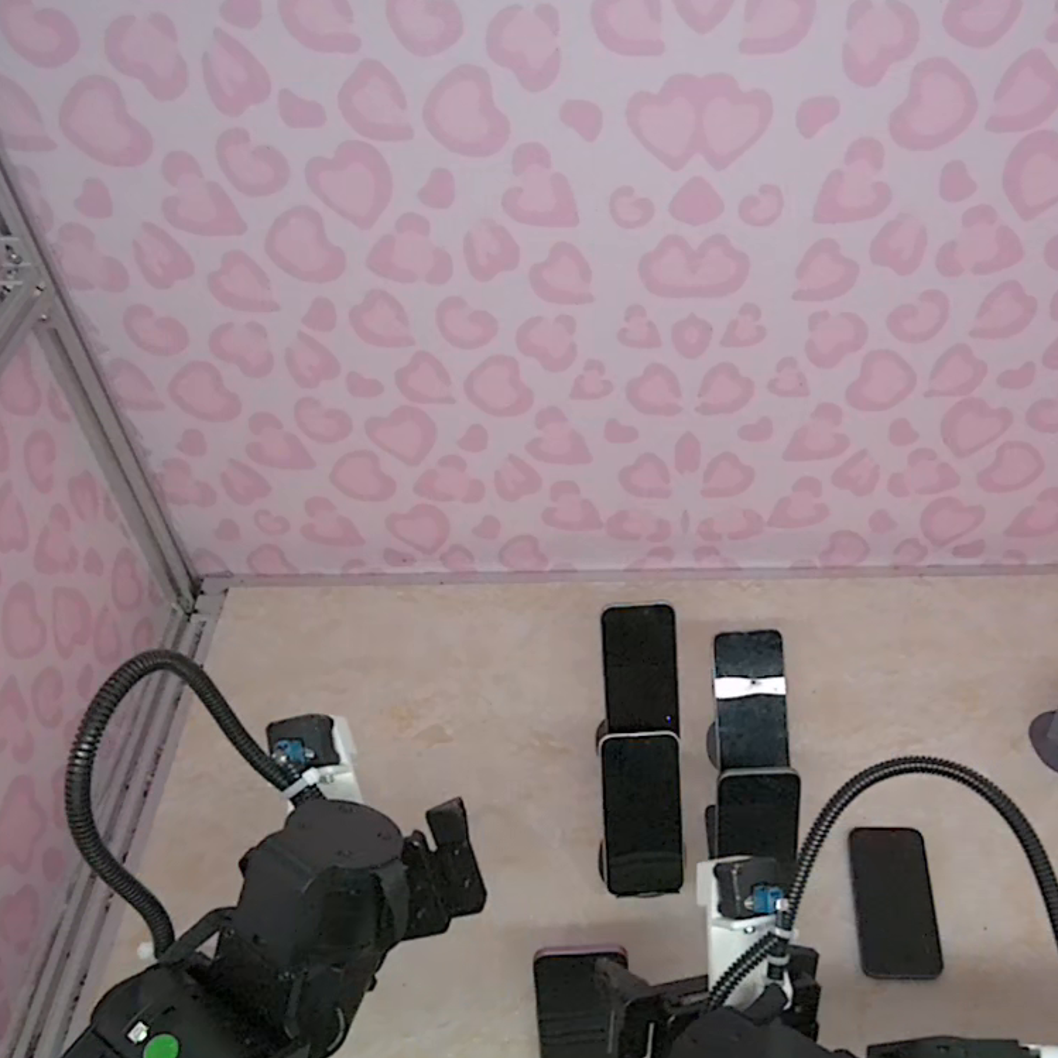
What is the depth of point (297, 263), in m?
0.969
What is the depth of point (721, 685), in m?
1.021
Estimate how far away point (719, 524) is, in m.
1.215
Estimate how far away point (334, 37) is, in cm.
83.1
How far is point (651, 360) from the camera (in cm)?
105.7
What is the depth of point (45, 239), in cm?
93.5
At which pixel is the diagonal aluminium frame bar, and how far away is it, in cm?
(4, 305), 89.2 cm
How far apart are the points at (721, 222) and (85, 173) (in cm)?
54.8
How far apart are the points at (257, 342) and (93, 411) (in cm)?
17.9
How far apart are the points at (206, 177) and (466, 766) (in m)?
0.580
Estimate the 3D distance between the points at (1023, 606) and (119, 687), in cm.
101.2
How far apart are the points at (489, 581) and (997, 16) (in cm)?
73.6
